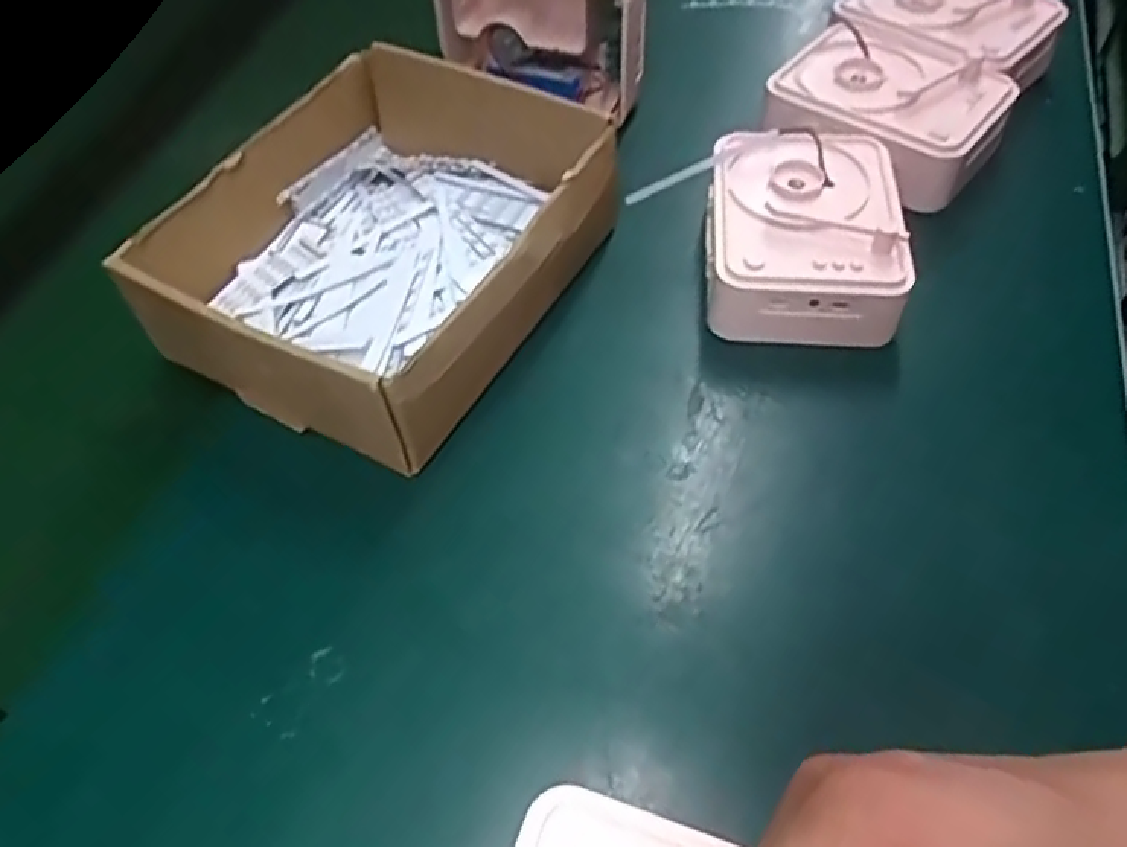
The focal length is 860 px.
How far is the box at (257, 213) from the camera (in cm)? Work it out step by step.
Endpoints: (503, 79), (243, 402)
Actual size ≈ 22.3 cm
Size in the image = √((503 - 243)² + (402 - 79)²) = 415 px
Distance = focal length · actual size / size in the image = 860 · 22.3 / 415 = 46.2 cm
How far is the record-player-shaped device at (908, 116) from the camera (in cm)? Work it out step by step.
Endpoints: (794, 55), (985, 163)
Actual size ≈ 13.5 cm
Size in the image = √((985 - 794)² + (163 - 55)²) = 219 px
Distance = focal length · actual size / size in the image = 860 · 13.5 / 219 = 53.0 cm
